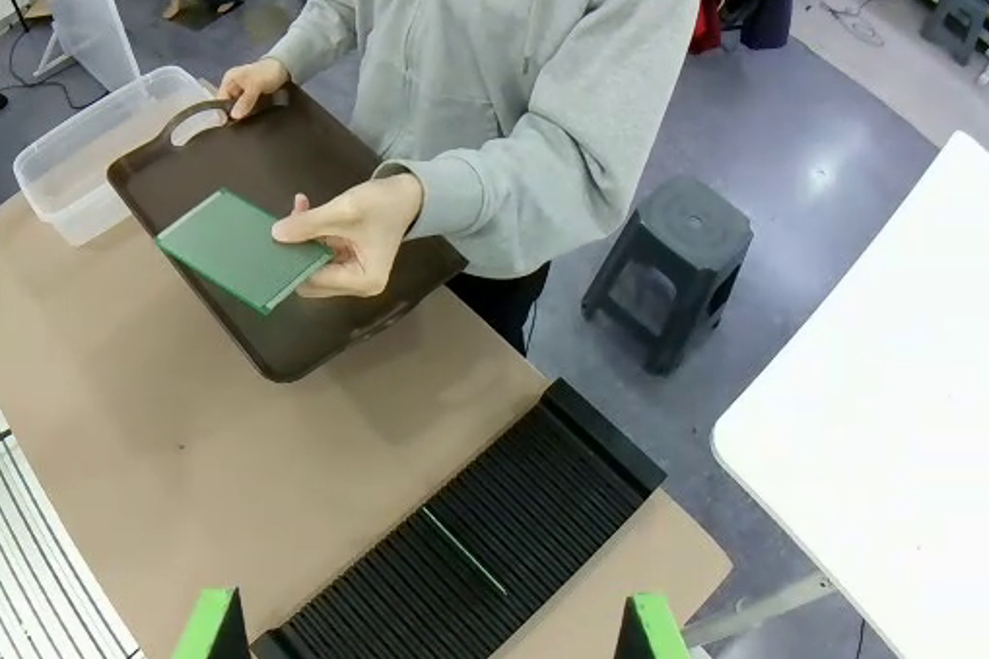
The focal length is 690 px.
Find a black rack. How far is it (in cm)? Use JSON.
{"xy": [405, 626], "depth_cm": 73.6}
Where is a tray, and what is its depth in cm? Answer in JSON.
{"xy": [288, 150], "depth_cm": 83.2}
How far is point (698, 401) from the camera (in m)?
1.866
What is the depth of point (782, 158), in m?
2.277
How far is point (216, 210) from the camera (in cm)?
53.8
